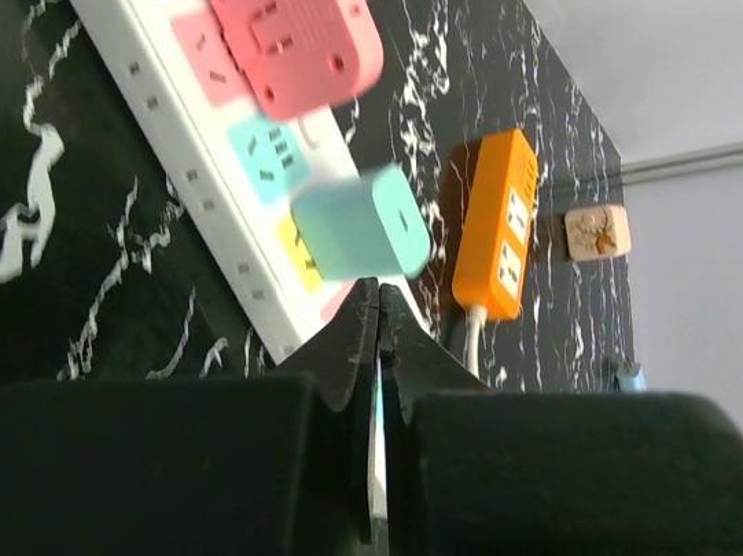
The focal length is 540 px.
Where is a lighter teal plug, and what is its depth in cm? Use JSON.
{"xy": [363, 227], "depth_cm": 20.7}
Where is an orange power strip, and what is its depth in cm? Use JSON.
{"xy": [493, 246], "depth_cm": 38.0}
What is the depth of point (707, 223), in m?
0.839
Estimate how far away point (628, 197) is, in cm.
92.2
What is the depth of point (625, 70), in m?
0.705
